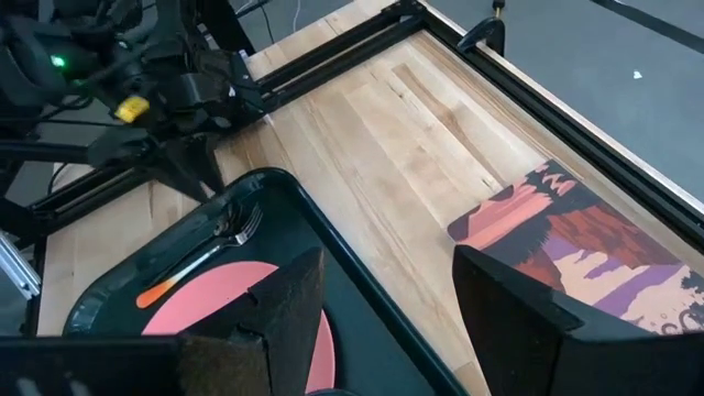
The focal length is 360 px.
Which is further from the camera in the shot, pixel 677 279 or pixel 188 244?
pixel 188 244

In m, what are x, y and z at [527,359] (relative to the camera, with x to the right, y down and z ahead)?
(0.033, 0.031, 0.068)

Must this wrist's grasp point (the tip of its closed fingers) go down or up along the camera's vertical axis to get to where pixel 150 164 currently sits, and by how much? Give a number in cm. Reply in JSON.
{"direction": "up", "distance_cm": 5.6}

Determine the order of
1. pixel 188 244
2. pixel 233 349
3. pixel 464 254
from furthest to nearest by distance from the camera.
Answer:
pixel 188 244 → pixel 464 254 → pixel 233 349

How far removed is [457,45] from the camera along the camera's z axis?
545 mm

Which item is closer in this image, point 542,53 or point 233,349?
point 233,349

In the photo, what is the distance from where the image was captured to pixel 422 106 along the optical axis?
52.2 cm

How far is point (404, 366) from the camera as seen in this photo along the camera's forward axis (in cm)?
34.6

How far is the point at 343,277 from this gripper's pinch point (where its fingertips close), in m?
0.309

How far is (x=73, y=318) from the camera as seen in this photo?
45.1 centimetres

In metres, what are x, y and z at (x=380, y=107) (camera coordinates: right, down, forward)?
(0.032, -0.140, 0.544)

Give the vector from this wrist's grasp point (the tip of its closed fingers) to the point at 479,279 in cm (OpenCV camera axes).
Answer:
(1.9, 0.1, -2.2)

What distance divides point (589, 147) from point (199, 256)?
50.0cm

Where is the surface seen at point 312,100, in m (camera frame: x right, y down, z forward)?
(-0.076, -0.164, 0.592)

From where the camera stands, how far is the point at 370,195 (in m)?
0.465

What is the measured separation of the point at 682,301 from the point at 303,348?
0.381 m

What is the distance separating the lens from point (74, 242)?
561mm

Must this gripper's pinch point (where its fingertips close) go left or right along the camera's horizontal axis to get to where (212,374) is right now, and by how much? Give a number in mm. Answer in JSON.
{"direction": "left", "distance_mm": 27}

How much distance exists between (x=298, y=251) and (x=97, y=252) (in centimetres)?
33.6

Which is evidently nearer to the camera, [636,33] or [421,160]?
[421,160]

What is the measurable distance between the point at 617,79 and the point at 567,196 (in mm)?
1476

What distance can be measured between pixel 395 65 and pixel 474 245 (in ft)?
1.124

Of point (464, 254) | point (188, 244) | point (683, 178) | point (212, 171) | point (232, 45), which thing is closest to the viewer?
point (464, 254)

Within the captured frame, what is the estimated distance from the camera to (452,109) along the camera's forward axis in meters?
0.503

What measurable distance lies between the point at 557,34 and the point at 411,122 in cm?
163.8

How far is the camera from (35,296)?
52.2 centimetres

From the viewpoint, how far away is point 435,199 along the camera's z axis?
436mm
